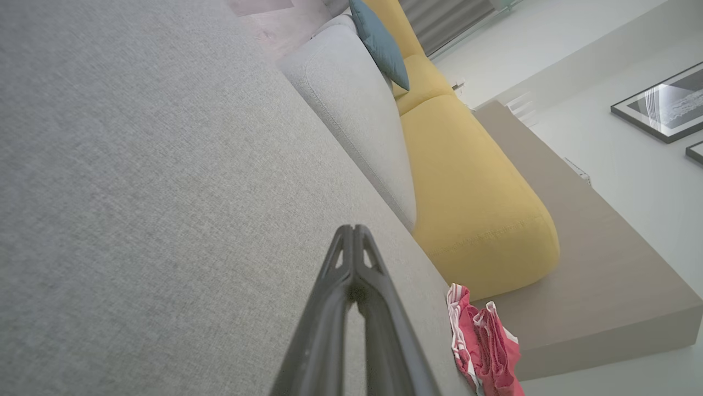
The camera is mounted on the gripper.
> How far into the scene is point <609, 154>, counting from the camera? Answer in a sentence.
From the lens, point <609, 154> is about 1.31 meters away.
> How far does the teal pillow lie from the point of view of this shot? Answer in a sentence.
The distance from the camera to the teal pillow is 1.51 meters.
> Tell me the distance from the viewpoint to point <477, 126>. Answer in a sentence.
Seen from the camera, point <477, 126> lies at a depth of 1.18 meters.
